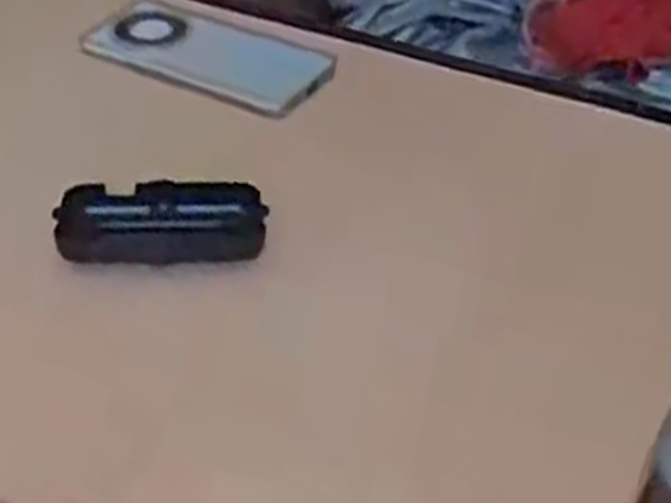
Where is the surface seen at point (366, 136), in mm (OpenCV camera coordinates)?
(20, -75, 792)

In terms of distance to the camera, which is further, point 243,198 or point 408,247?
point 408,247

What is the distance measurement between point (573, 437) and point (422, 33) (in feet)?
2.187

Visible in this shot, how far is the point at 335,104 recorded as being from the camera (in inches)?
31.63

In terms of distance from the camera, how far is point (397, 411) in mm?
842

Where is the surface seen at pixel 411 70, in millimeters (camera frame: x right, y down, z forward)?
(50, -120, 813)

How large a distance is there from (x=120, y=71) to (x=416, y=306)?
0.847 feet

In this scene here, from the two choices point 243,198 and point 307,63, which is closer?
point 243,198

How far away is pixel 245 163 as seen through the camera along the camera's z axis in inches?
31.62

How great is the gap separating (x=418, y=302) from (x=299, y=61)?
0.591 feet

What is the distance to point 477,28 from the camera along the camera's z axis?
1383 mm

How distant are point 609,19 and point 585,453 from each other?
71.9 centimetres

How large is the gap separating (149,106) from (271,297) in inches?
6.04

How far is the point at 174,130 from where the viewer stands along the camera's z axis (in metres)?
0.815

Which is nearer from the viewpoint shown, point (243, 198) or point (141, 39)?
point (243, 198)

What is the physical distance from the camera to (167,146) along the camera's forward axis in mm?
821

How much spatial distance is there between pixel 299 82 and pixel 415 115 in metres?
0.083

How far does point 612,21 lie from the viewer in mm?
1405

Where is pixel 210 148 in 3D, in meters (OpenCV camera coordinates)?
(-0.083, -0.069, 0.806)

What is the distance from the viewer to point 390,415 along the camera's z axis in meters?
0.844

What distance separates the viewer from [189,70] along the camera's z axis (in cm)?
81.0
